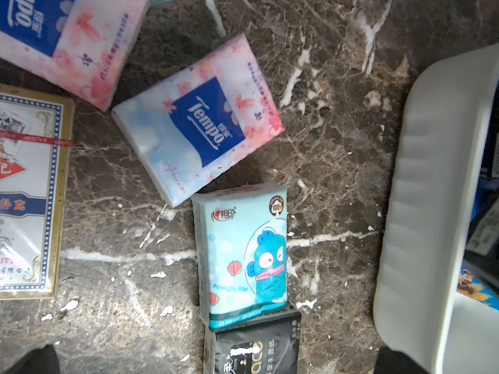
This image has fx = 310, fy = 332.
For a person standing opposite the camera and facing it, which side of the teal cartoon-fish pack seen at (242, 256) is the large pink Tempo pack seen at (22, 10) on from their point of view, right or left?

right

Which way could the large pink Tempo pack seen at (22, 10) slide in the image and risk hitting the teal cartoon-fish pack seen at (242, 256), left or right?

right

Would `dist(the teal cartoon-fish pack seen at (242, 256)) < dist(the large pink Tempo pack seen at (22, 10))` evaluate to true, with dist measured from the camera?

no

